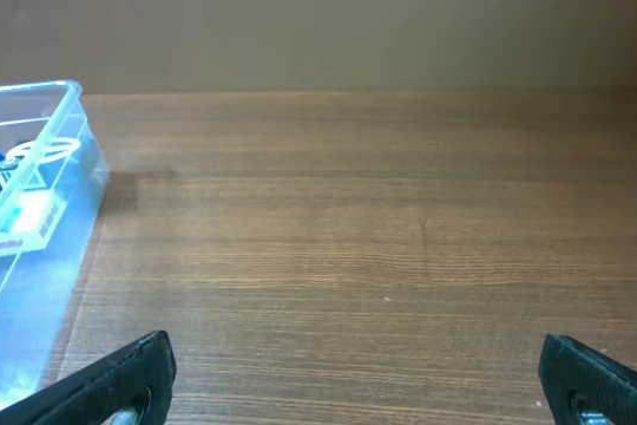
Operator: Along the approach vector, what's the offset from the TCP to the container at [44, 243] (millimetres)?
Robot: Approximately 169 millimetres.
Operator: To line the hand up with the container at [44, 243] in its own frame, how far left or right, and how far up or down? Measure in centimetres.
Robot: 23.8 centimetres to the left and 6.6 centimetres down.
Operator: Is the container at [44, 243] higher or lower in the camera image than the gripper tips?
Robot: Higher.
